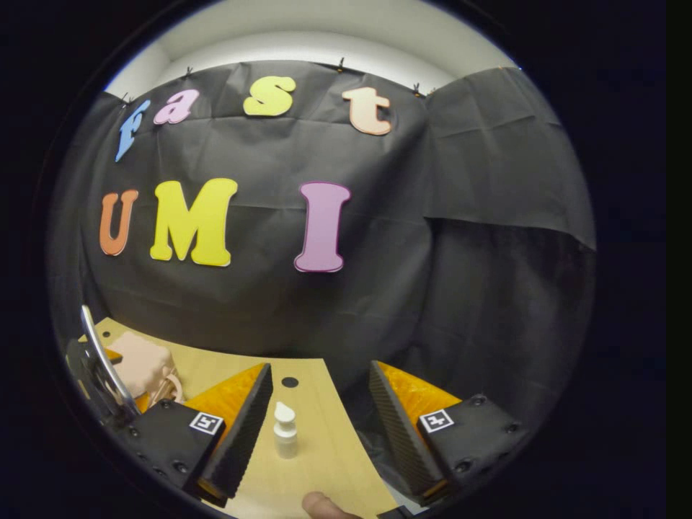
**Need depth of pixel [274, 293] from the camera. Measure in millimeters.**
767 millimeters

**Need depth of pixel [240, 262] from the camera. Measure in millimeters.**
724 millimeters

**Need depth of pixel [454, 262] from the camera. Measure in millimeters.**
838 millimeters

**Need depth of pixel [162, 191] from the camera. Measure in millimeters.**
615 millimeters

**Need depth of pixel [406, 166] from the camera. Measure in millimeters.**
900 millimeters

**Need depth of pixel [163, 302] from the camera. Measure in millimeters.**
645 millimeters

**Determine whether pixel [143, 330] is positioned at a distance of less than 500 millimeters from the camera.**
no

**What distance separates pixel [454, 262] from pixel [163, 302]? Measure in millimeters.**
1082 millimeters

